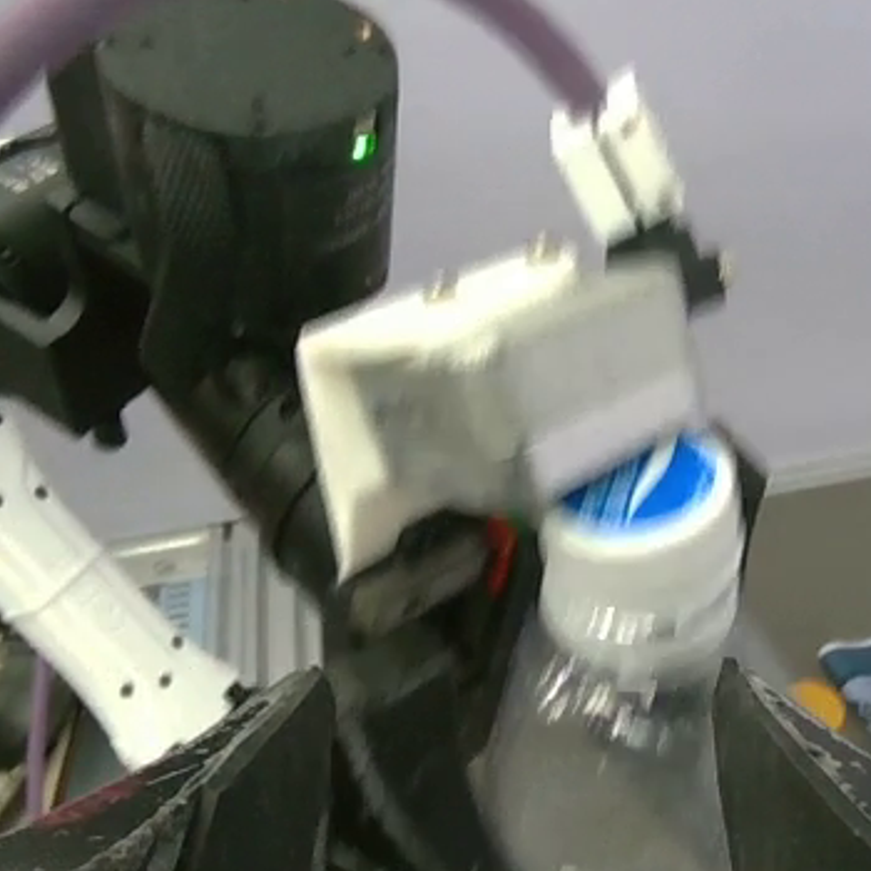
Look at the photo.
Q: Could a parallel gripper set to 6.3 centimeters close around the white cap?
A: yes
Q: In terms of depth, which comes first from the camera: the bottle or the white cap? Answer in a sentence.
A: The white cap is the nearer one.
